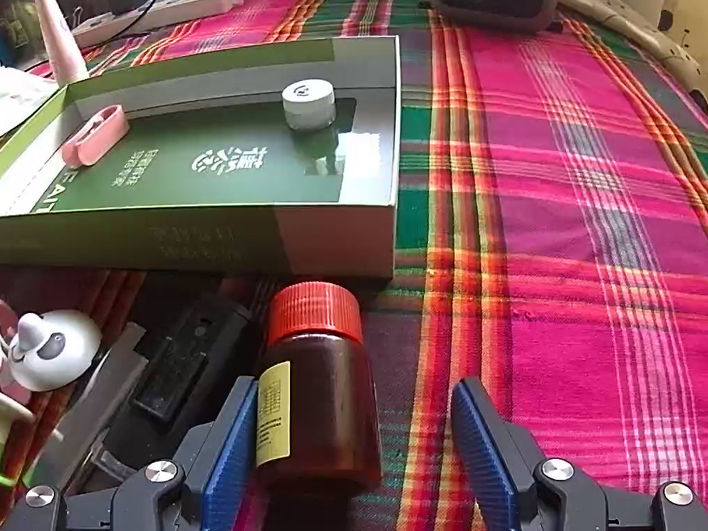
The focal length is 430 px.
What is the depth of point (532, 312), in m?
0.142
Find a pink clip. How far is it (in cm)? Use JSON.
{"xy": [102, 132], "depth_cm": 22.1}
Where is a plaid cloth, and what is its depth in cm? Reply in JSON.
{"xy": [588, 252], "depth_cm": 15.6}
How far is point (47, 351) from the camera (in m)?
0.120
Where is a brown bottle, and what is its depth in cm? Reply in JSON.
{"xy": [316, 416], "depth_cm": 9.7}
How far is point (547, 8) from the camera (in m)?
0.285
